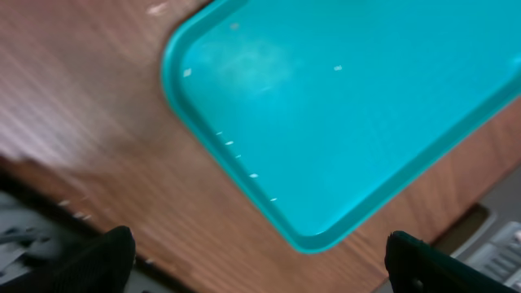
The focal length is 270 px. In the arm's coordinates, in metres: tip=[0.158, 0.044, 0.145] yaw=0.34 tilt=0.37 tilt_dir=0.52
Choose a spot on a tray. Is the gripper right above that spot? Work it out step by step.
Tray: pixel (351, 98)
Where the gripper would land: (199, 124)
Gap right in the picture ≈ 0.161 m
Gap up in the picture ≈ 0.010 m
Picture right, in the arm's axes = (cos(yaw), sin(yaw)) = (cos(0.34), sin(0.34)) = (0.943, 0.333)
Picture up, in the arm's axes = (-sin(yaw), cos(yaw)) = (-0.333, 0.943)
Move = gap right * picture right + gap up * picture up = 0.161 * (0.943, 0.333) + 0.010 * (-0.333, 0.943) = (0.148, 0.063) m
New position = tip + move = (0.158, 0.044) + (0.148, 0.063) = (0.306, 0.107) m
Distance to move = sqrt(0.148^2 + 0.063^2) = 0.161 m
Lined up (within 0.02 m)? 0.161 >= 0.02, so no
